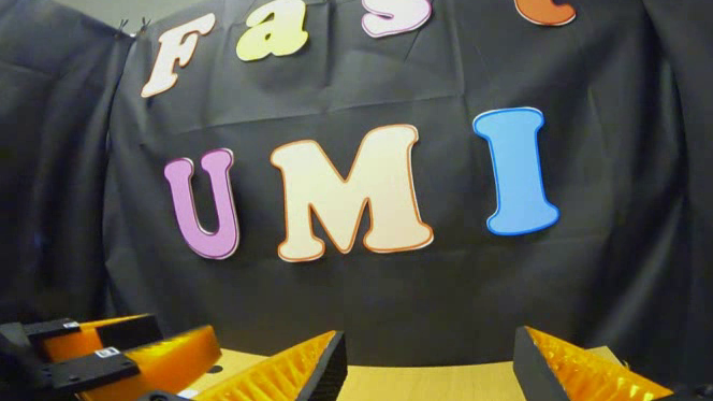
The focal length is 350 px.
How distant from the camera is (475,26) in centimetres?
75.0

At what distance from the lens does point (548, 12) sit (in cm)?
69.2

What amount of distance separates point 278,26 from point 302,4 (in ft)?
0.33

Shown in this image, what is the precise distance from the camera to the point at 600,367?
0.09 metres

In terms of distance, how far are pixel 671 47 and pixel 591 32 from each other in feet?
0.83

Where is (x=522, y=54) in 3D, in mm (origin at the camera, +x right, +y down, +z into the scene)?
(398, -420, 714)

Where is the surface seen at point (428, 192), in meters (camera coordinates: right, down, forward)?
(0.161, -0.019, 0.754)

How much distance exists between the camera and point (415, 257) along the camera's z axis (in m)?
0.76

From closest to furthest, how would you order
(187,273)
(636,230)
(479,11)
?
1. (636,230)
2. (479,11)
3. (187,273)

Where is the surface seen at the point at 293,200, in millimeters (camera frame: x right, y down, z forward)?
(-152, 1, 819)

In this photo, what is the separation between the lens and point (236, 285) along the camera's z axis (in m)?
0.85

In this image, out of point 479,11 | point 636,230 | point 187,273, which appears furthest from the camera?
point 187,273

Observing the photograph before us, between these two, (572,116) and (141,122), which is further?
(141,122)

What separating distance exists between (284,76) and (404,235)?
55.4cm

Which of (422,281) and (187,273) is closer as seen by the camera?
(422,281)

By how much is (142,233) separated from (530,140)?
1.14 m

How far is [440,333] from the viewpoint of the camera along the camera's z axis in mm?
737

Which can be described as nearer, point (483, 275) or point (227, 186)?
point (483, 275)

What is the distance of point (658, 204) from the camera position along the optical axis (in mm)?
592

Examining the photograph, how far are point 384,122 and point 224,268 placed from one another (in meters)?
0.59

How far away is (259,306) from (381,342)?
12.89 inches

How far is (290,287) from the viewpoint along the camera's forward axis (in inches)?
32.35

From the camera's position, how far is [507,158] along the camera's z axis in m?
0.71
